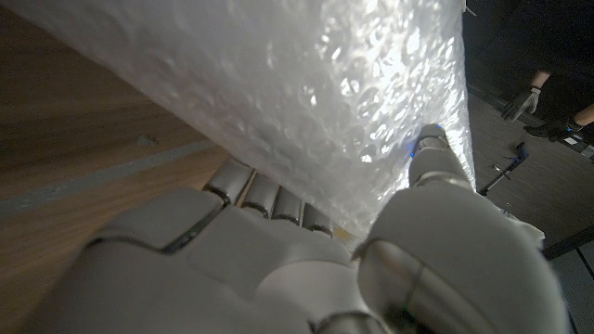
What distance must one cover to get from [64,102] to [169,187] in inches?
6.34

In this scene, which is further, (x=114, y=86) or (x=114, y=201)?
(x=114, y=201)

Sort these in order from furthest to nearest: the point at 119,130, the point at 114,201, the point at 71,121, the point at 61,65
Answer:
1. the point at 114,201
2. the point at 119,130
3. the point at 71,121
4. the point at 61,65

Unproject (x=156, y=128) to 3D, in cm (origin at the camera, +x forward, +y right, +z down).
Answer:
(24.1, -16.9, -5.0)

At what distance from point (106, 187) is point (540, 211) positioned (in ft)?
11.01

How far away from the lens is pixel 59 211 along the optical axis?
22.0 centimetres

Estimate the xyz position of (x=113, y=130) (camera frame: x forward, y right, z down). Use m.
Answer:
(0.208, -0.189, -0.041)

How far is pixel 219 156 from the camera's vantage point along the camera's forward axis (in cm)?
35.9

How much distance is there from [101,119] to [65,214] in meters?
0.12

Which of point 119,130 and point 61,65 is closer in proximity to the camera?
point 61,65

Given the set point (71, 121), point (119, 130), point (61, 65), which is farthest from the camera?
point (119, 130)

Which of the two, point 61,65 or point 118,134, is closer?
point 61,65

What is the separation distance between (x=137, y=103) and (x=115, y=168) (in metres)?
0.08

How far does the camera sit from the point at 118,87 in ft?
0.63

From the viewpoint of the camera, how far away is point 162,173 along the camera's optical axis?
286 mm

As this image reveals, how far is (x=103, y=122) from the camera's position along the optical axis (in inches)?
7.79

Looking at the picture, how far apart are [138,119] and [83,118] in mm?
43

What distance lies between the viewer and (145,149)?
24.7cm

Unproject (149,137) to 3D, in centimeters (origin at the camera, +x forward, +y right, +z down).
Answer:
(24.2, -17.7, -4.0)

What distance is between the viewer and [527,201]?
218.5 centimetres

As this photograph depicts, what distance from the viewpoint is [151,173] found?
0.27 metres

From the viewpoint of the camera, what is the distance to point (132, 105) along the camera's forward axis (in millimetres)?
208
